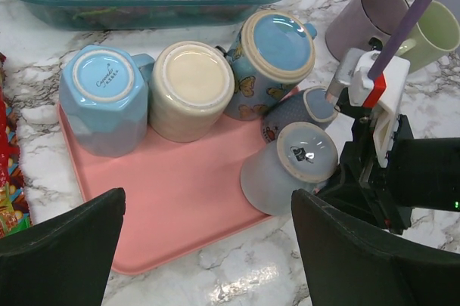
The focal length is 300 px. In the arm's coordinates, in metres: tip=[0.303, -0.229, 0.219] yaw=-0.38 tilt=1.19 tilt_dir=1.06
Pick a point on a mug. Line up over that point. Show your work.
Mug: pixel (104, 89)
Where the gripper would land: (161, 225)
Offset right in the image ≈ -0.064 m
Offset up in the image ≈ 0.097 m
Image right, in the arm's axes = (cos(yaw), sin(yaw)) = (cos(-0.38), sin(-0.38)) = (0.929, -0.371)
Image up, in the arm's axes = (-sin(yaw), cos(yaw)) = (0.371, 0.929)
Move = offset right × image right + offset up × image up = -0.064 × (0.929, -0.371) + 0.097 × (0.371, 0.929) = (-0.023, 0.114) m
Goal = tip + move = (0.303, -0.229) + (-0.023, 0.114) = (0.280, -0.115) m
Length of the move = √((-0.023)² + 0.114²) = 0.116 m
Lined up before the move (within 0.02 m)? 0.116 ≥ 0.02, so no
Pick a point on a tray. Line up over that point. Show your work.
Tray: pixel (186, 202)
Where the gripper would land: (161, 225)
Offset right in the image ≈ 0.027 m
Offset up in the image ≈ 0.026 m
Image right, in the arm's axes = (cos(yaw), sin(yaw)) = (cos(-0.38), sin(-0.38)) = (0.929, -0.371)
Image up, in the arm's axes = (-sin(yaw), cos(yaw)) = (0.371, 0.929)
Move = offset right × image right + offset up × image up = 0.027 × (0.929, -0.371) + 0.026 × (0.371, 0.929) = (0.035, 0.014) m
Goal = tip + move = (0.303, -0.229) + (0.035, 0.014) = (0.338, -0.215) m
Length of the move = √(0.035² + 0.014²) = 0.038 m
Lined up before the move (within 0.02 m)? 0.038 ≥ 0.02, so no
